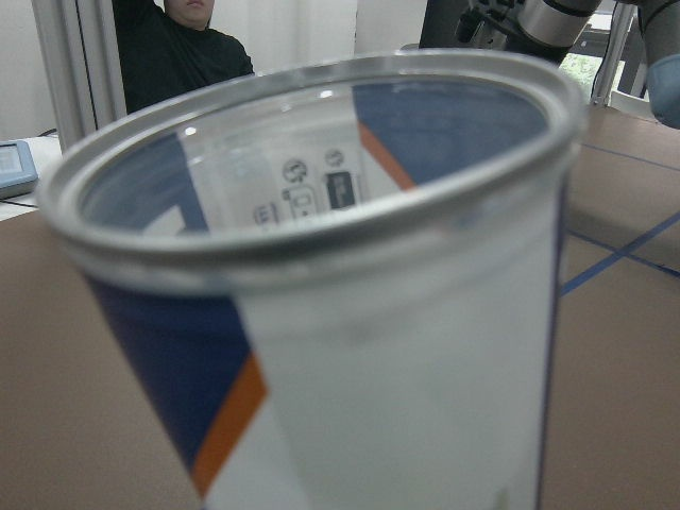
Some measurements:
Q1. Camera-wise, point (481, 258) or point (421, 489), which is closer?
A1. Point (421, 489).

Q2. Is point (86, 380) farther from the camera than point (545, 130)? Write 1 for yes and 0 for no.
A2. 1

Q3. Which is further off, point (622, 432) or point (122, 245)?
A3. Point (622, 432).

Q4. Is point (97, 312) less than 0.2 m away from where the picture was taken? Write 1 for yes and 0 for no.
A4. 0

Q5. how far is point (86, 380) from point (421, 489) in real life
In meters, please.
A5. About 0.288 m.

